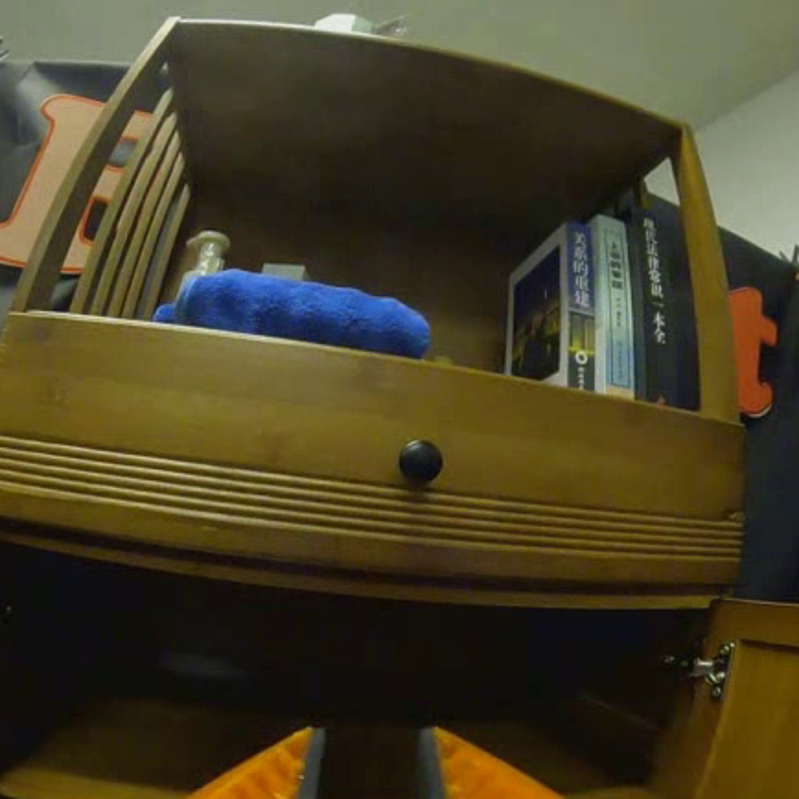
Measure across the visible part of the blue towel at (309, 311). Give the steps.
Physical span: about 17.8 cm
Edge pixels: (179, 293), (429, 329)
Span in pixels = sqrt((429 - 179)^2 + (329 - 293)^2) = 253 px
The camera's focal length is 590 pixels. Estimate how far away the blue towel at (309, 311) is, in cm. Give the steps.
Distance = focal length * physical span / span in pixels = 590 * 17.8 / 253 = 41.5 cm
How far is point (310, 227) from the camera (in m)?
0.753
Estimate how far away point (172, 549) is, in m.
0.321
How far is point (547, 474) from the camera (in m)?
0.360
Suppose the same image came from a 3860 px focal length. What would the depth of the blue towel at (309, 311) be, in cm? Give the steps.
Distance = focal length * physical span / span in pixels = 3860 * 17.8 / 253 = 271.6 cm
